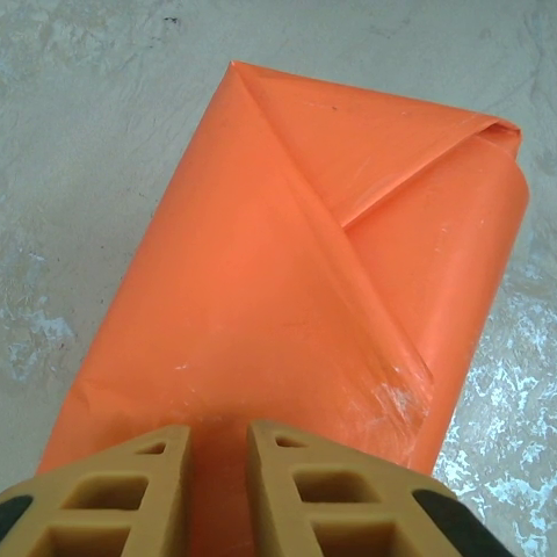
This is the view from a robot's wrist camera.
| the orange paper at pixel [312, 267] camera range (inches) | 4 |
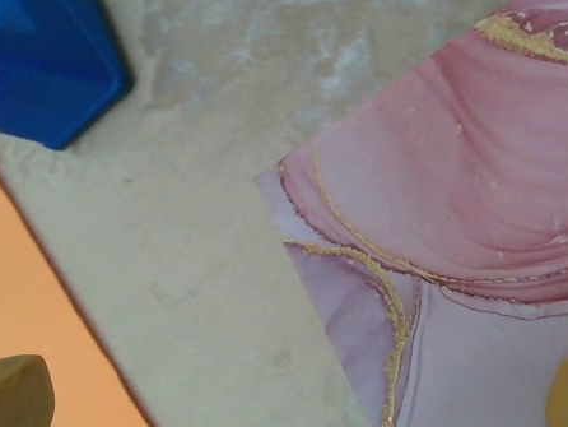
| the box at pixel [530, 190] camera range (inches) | 4 |
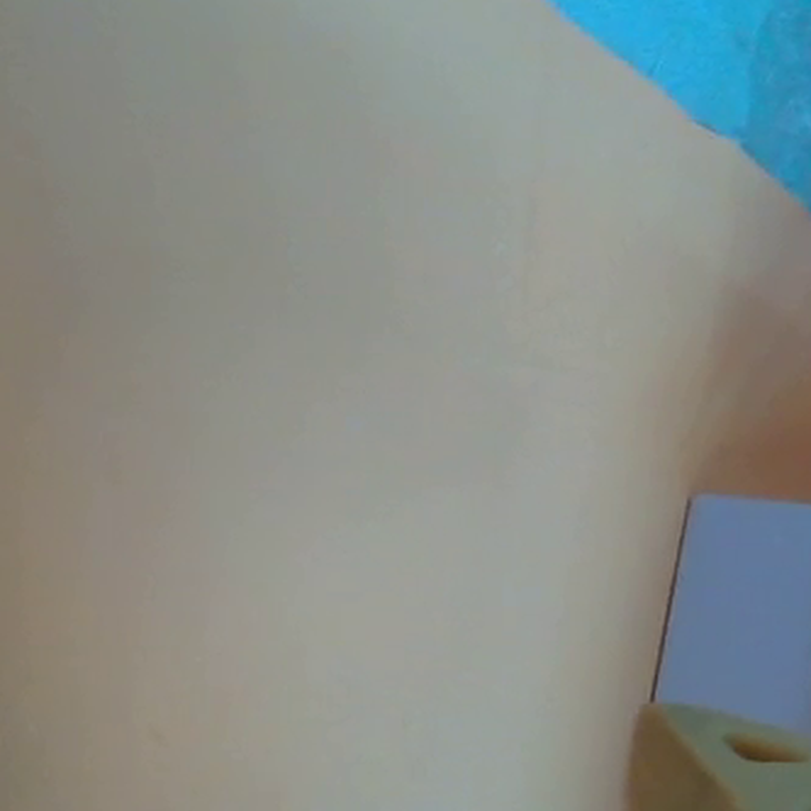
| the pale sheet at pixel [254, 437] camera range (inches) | 6 |
